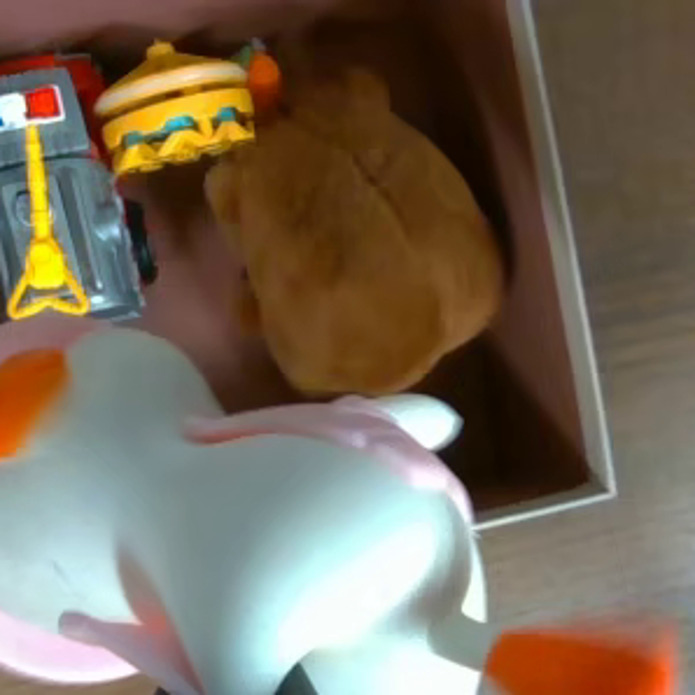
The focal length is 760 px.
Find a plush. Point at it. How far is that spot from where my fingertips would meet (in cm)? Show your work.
Where the fingertips would meet: at (235, 689), depth ≈ 9.5 cm
Plush: at (341, 201), depth ≈ 23.5 cm
Forward = object depth - fingertip depth = 23.5 - 9.5 = 14.0 cm
Right of the fingertips ≈ 3.2 cm
Down from the fingertips ≈ -10.2 cm
Distance = sqrt(forward^2 + right^2 + down^2) = sqrt(14.0^2 + 3.2^2 + (-10.2)^2) = 17.6 cm
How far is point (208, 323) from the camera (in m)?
0.313
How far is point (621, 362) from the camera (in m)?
0.322
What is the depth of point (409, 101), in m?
0.310
